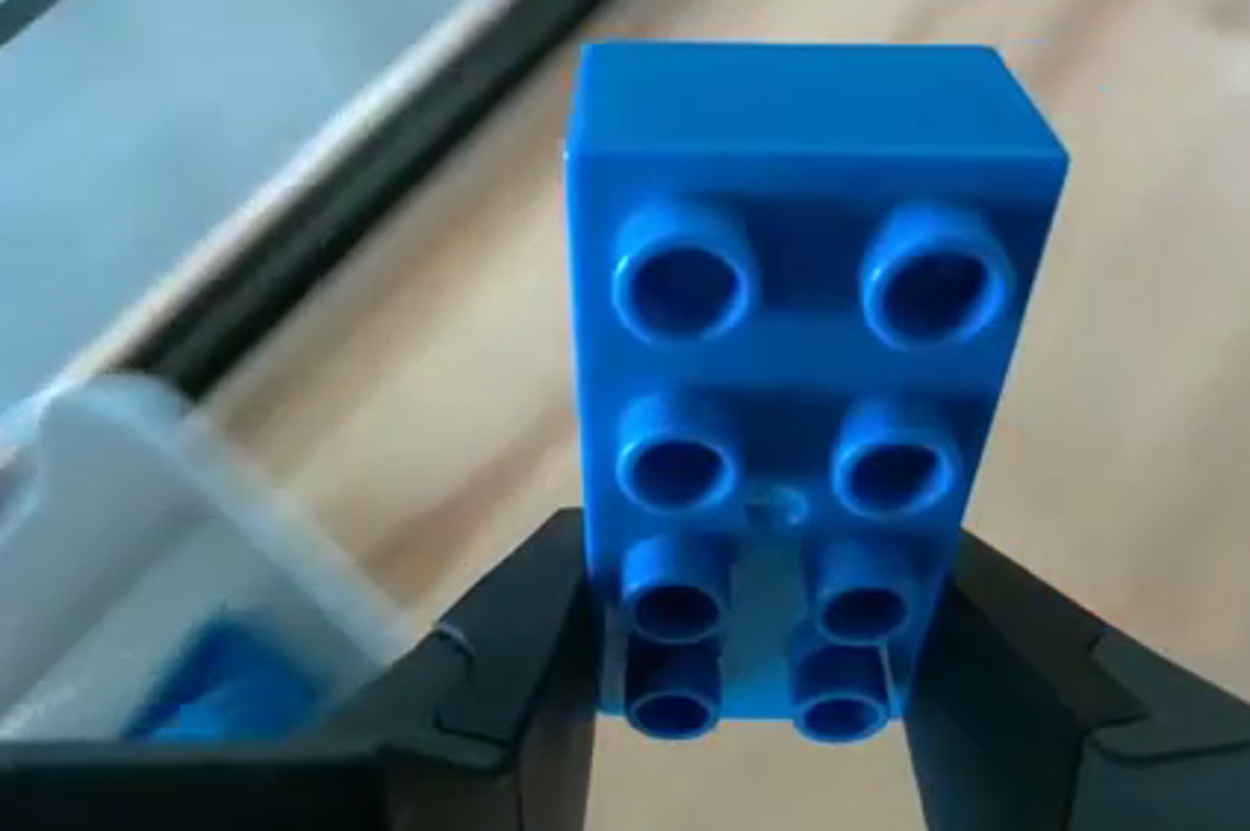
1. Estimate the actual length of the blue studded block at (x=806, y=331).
about 6.4 cm
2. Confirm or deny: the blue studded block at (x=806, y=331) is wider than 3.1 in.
no
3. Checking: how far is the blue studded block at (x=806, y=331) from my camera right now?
about 7.0 cm
